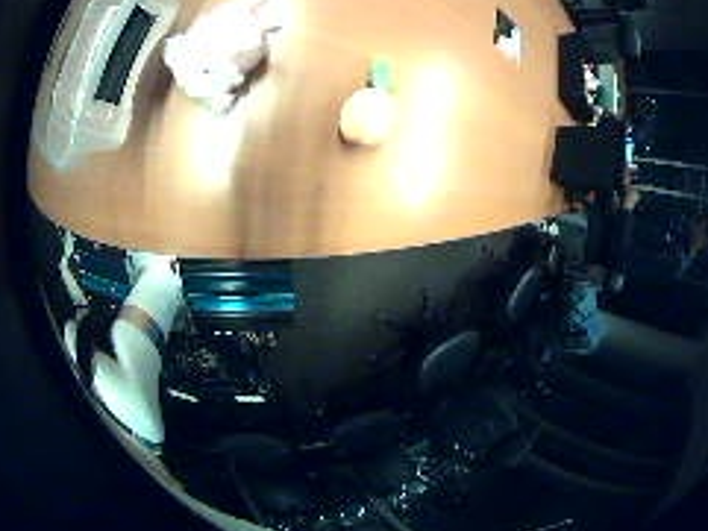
[request] Could you check if pixel x=492, y=309 is closer to the camera than 4.5 m?
[reply] yes
[request] Could you check if pixel x=500, y=297 is closer to the camera than 1.7 m?
[reply] no
[request] Could you check if pixel x=289, y=230 is closer to the camera than 0.29 m?
[reply] no
[request] Could you check if pixel x=336, y=215 is closer to the camera than 0.2 m?
[reply] no
[request] Could you check if pixel x=395, y=271 is closer to the camera than 3 m?
[reply] yes
[request] Could you check if pixel x=342, y=186 is closer to the camera than 1 m?
[reply] yes
[request] Distance, pixel x=342, y=186 to pixel x=500, y=297?
[reply] About 2.474 m.
[request] What's the camera's distance to pixel x=527, y=80?
[reply] Maybe 0.408 m.
